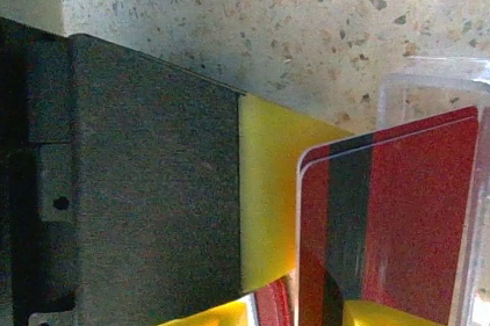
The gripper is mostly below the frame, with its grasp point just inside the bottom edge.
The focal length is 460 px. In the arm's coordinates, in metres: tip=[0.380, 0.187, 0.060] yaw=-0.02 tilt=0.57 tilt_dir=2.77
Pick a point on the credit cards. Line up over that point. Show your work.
Credit cards: at (402, 207)
Where the gripper would land: (294, 321)
Gap right in the picture ≈ 0.017 m
Gap up in the picture ≈ 0.023 m
Picture right, in the arm's axes = (cos(yaw), sin(yaw)) = (cos(-0.02), sin(-0.02)) = (1.000, -0.020)
Picture up, in the arm's axes = (-sin(yaw), cos(yaw)) = (0.020, 1.000)
Move = gap right · picture right + gap up · picture up = 0.017 · (1.000, -0.020) + 0.023 · (0.020, 1.000) = (0.017, 0.023) m
Goal = tip + move = (0.380, 0.187) + (0.017, 0.023) = (0.397, 0.210) m
Length of the move = √(0.017² + 0.023²) = 0.029 m
Lined up before the move (within 0.02 m)? 0.029 ≥ 0.02, so no
